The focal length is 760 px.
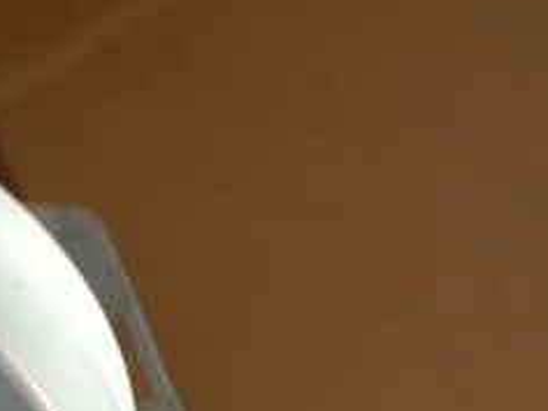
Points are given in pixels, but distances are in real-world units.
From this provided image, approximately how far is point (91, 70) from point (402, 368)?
0.33 m

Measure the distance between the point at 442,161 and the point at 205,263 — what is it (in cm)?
18.8

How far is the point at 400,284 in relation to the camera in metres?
0.58

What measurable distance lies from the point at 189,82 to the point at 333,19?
0.11 meters

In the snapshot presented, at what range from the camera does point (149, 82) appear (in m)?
0.58

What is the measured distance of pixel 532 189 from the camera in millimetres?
570

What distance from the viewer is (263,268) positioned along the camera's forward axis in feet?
1.92

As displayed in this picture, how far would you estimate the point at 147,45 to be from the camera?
58.3 centimetres

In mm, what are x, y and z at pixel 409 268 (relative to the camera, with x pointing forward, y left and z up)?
(578, -96, -47)

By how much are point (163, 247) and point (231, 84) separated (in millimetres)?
135

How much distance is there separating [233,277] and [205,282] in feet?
0.07

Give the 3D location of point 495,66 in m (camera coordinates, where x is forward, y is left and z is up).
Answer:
(0.566, -0.149, 0.096)

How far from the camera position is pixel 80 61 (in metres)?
0.59

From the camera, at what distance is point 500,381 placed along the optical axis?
57.5cm

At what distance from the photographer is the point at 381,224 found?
0.58 metres

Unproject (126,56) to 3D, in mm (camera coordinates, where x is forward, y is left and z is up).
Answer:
(584, 116, 116)

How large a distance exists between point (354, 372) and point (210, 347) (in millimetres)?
110

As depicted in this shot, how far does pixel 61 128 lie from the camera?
0.59 metres
